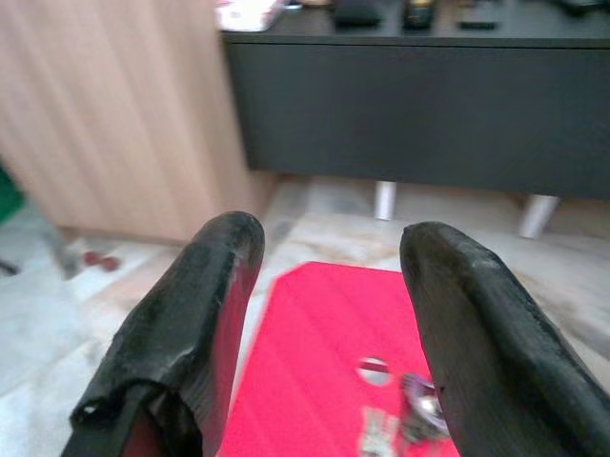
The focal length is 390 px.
farther one between the keys at (416, 427) and the stool at (324, 352): stool
point (319, 297) vs point (322, 89) farther: point (322, 89)
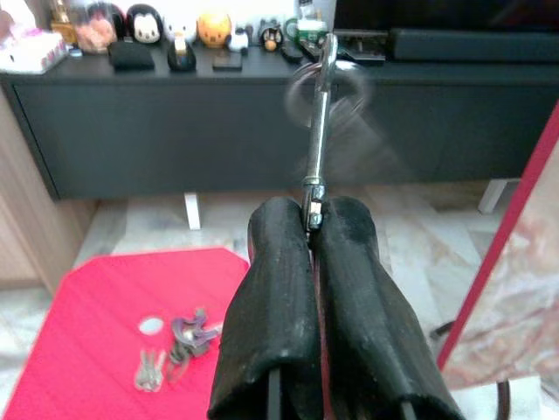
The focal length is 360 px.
farther one between point (200, 232) and the stool at (87, 307): point (200, 232)
point (49, 319) vs the carabiner at (320, 132) farther: point (49, 319)
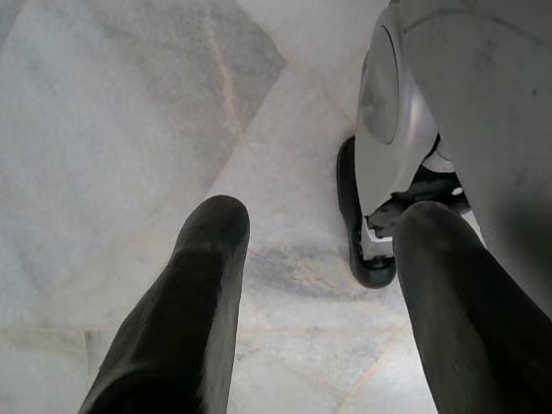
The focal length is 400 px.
farther one between point (224, 403) and point (354, 380): point (354, 380)
point (387, 59) vs point (386, 332) farther: point (386, 332)
